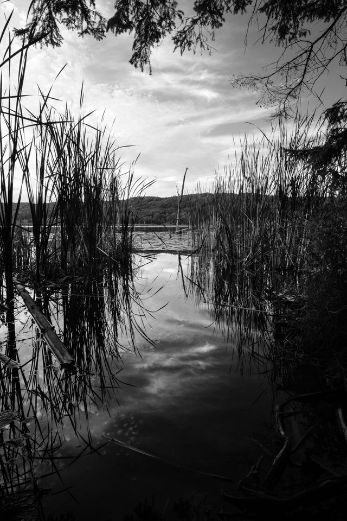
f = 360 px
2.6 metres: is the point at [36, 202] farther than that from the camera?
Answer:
yep
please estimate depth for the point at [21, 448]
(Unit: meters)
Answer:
2.90 metres
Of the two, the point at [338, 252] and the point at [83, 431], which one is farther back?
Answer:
the point at [338, 252]
